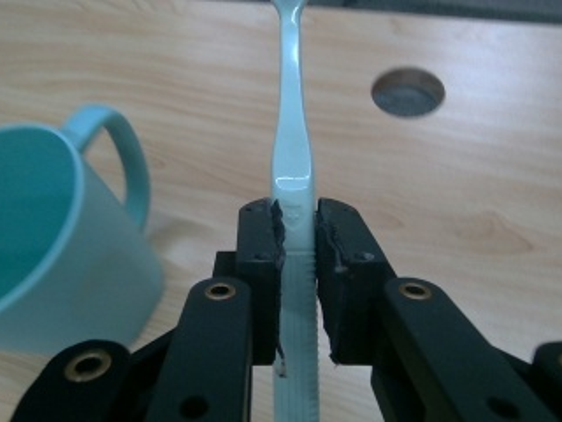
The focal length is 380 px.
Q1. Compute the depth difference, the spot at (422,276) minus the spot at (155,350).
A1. 14.4 cm more distance.

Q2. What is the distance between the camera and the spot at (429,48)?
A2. It's roughly 29.5 cm from the lens.

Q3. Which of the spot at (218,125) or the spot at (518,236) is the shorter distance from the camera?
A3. Closer: the spot at (518,236)

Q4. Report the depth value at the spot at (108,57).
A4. The depth is 33.7 cm.

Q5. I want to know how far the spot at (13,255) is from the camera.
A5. Around 18.9 cm.

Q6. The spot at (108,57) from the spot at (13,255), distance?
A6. Best guess: 22.1 cm.

